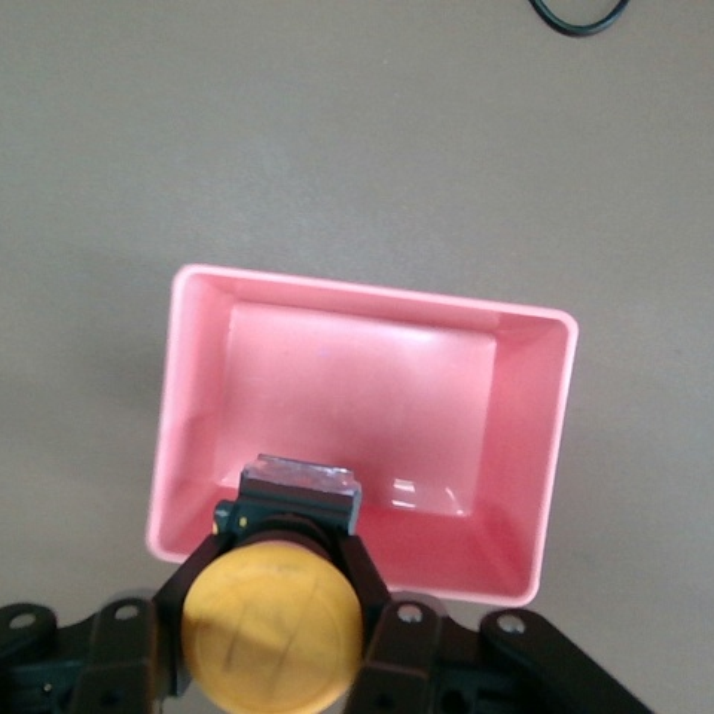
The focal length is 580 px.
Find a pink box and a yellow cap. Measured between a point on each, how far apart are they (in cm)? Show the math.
Pink box: pixel (432, 394), depth ≈ 27.3 cm
Yellow cap: pixel (272, 635), depth ≈ 11.8 cm
Gap across the image ≈ 7.3 cm
Depth gap = 27.3 - 11.8 = 15.5 cm
Distance = √(gap across the image² + depth gap²) = √(7.3² + 15.5²) = 17.1 cm
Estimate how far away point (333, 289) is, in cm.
20.4
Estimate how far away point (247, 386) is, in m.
0.274
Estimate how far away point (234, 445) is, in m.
0.276
